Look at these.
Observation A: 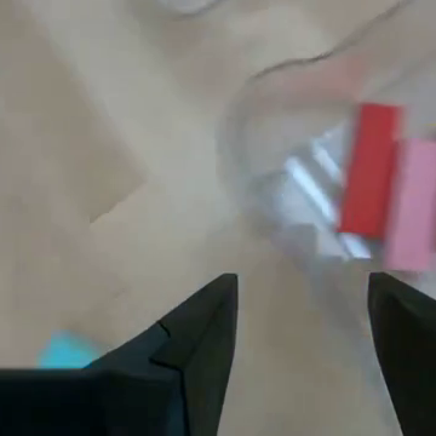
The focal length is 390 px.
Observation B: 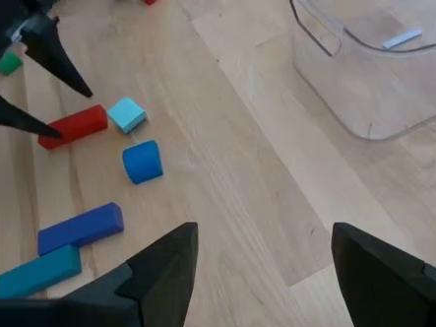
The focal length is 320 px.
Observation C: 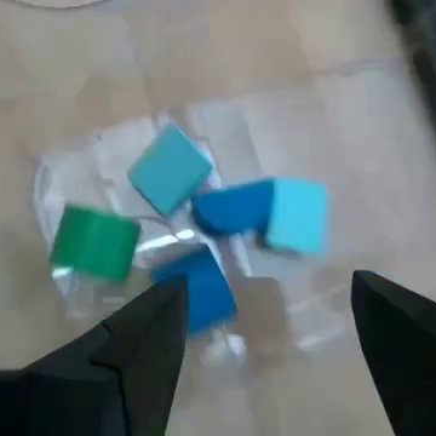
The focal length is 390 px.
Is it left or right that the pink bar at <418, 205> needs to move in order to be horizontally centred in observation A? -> left
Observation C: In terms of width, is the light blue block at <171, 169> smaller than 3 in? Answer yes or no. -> yes
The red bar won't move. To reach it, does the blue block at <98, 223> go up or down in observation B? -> up
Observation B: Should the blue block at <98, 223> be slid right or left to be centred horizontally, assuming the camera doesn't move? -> right
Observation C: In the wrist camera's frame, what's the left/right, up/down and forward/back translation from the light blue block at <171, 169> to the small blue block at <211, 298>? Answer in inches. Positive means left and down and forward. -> [-0.8, 2.4, -0.2]
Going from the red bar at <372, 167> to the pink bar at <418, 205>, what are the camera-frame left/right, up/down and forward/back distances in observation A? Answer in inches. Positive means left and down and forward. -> [-0.9, 0.8, -0.3]
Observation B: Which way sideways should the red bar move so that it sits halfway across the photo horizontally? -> right
